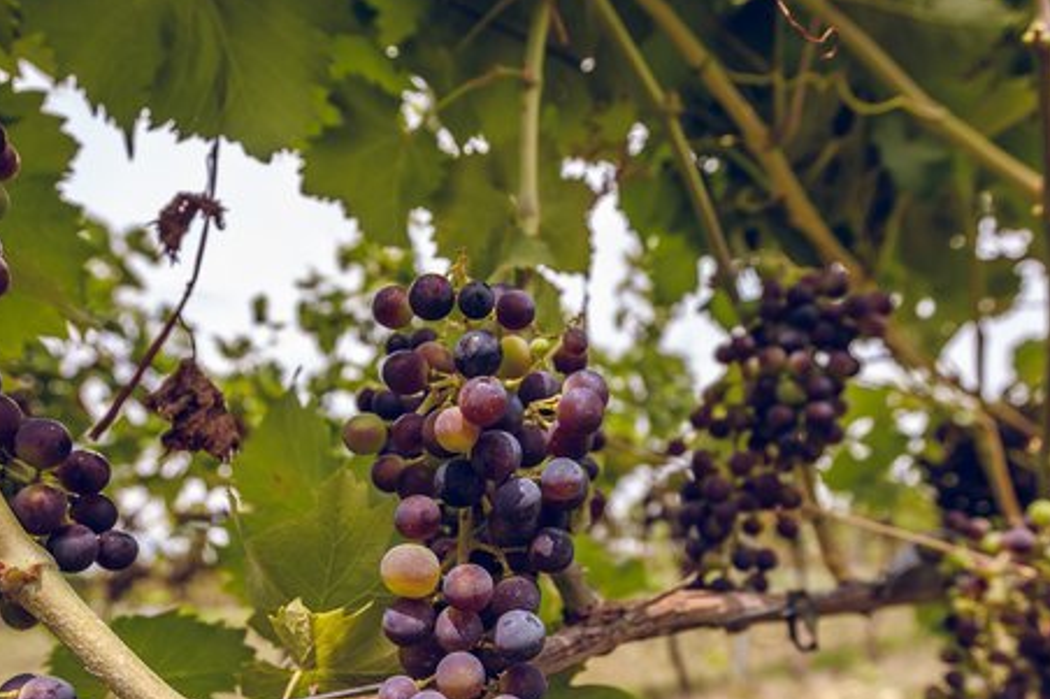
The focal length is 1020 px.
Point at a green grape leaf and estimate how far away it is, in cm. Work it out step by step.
Position in the image: (168, 656)
Endpoints: (47, 660), (252, 653)
Size in the image = sqrt((252 - 47)^2 + (660 - 653)^2) = 205 px
Real size ≈ 6.4 cm
Depth = focal length * real size / size in the image = 1020 * 6.4 / 205 = 31.8 cm
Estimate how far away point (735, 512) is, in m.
0.44
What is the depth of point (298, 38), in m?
0.41
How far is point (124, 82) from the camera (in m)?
0.40
